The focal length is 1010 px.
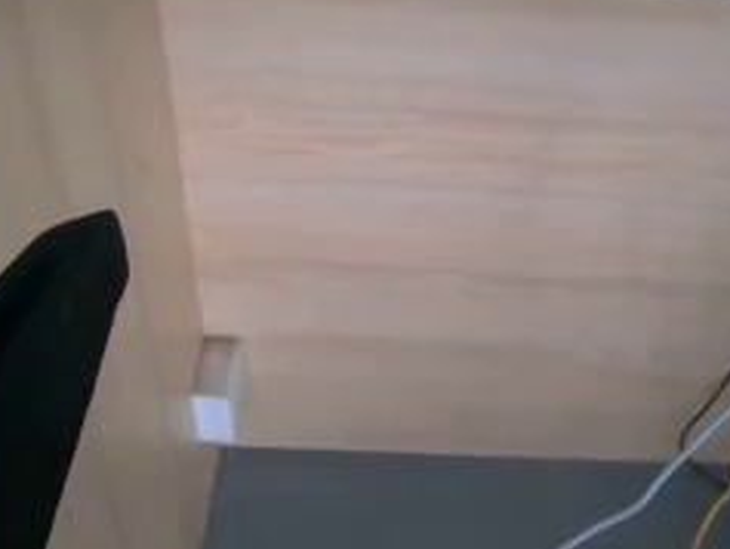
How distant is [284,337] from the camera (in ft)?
3.734

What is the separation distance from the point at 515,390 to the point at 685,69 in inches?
17.90

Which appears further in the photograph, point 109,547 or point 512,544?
point 512,544

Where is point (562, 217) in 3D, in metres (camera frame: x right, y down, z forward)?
(0.194, -0.054, 0.998)

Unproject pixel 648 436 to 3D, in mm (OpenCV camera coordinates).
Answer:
(349, 200, 1242)

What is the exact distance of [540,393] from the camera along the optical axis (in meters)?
1.192

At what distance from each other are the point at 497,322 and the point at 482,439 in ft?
0.704

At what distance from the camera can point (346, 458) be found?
4.181 ft

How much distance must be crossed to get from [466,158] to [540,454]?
0.481 meters

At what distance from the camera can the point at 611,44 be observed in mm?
860

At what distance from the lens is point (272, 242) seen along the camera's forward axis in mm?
1036

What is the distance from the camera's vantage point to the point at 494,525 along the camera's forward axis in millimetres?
1217

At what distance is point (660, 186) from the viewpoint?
966 mm

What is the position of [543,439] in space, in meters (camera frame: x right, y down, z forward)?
(0.222, 0.204, 1.258)

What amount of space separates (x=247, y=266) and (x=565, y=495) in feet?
1.601

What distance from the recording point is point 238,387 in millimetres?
1140

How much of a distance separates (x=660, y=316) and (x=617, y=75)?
12.50 inches

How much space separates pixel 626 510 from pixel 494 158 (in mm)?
515

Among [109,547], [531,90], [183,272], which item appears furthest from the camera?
[183,272]

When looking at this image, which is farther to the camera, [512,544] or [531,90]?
[512,544]

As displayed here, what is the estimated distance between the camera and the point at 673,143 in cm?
92.9

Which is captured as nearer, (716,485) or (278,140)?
(278,140)

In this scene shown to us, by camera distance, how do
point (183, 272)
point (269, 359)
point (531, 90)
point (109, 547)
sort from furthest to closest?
point (269, 359)
point (183, 272)
point (531, 90)
point (109, 547)
